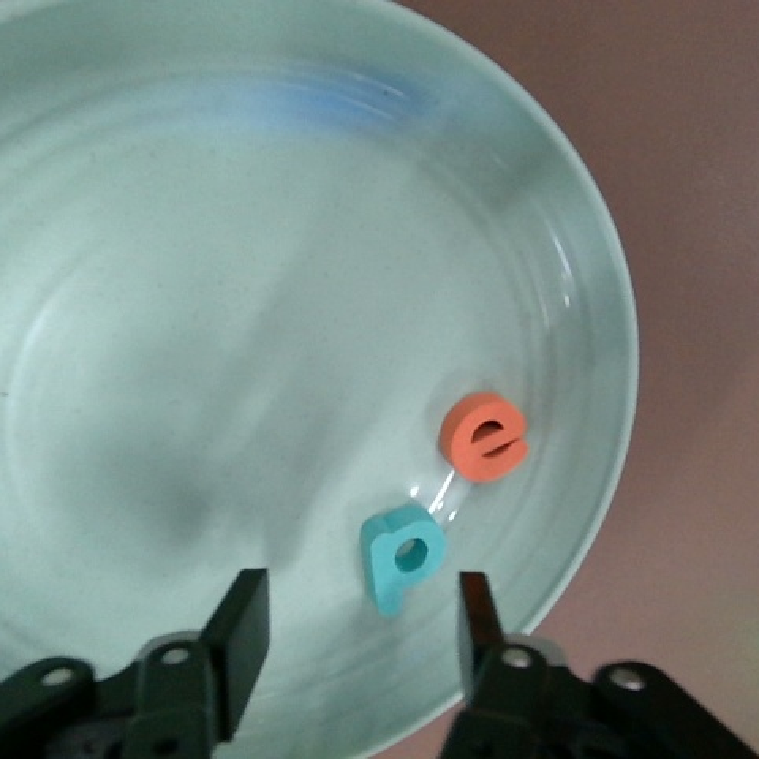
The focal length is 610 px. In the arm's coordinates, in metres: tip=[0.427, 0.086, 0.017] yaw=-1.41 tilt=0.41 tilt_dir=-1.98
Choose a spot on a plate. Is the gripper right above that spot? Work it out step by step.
Plate: pixel (222, 244)
Spot straight below the gripper: (345, 561)
Gap right in the image ≈ -0.026 m
Gap up in the image ≈ 0.094 m
Image right, in the arm's axes = (cos(yaw), sin(yaw)) = (cos(-1.41), sin(-1.41)) = (0.160, -0.987)
Image up, in the arm's axes = (-sin(yaw), cos(yaw)) = (0.987, 0.160)
Move = gap right × image right + gap up × image up = -0.026 × (0.160, -0.987) + 0.094 × (0.987, 0.160) = (0.089, 0.041) m
New position = tip + move = (0.427, 0.086) + (0.089, 0.041) = (0.516, 0.127) m
Length of the move = √(0.089² + 0.041²) = 0.098 m
Lined up (within 0.02 m)? 0.098 ≥ 0.02, so no
